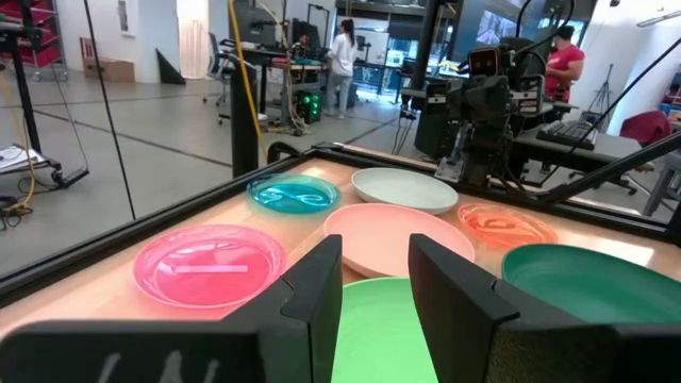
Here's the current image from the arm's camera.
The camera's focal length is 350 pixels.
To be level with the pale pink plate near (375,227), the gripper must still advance 0.39 m.
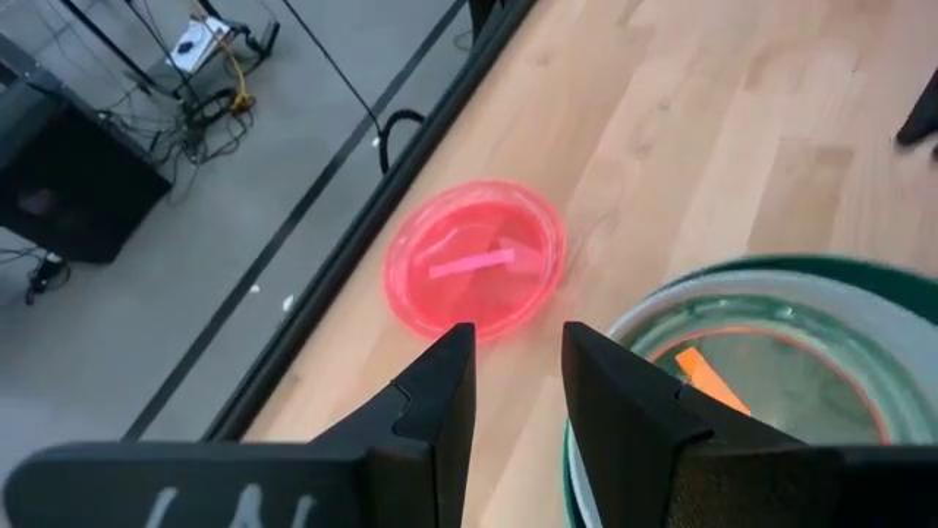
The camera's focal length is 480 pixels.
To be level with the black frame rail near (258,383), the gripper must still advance 0.24 m.
